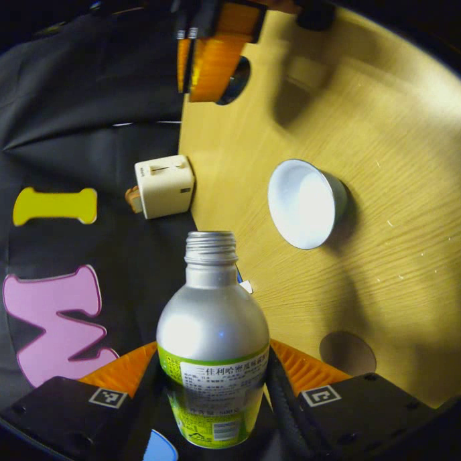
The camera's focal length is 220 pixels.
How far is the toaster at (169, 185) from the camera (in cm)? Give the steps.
Actual span ~ 14.6 cm
Opposite edges: (138, 191), (195, 181)
Apparent span = sqrt((195 - 138)**2 + (191 - 181)**2) = 58 px
Distance = focal length * actual span / apparent span = 220 * 14.6 / 58 = 55.4 cm
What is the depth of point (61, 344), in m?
0.358
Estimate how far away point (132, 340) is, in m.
0.433
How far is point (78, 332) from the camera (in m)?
0.389
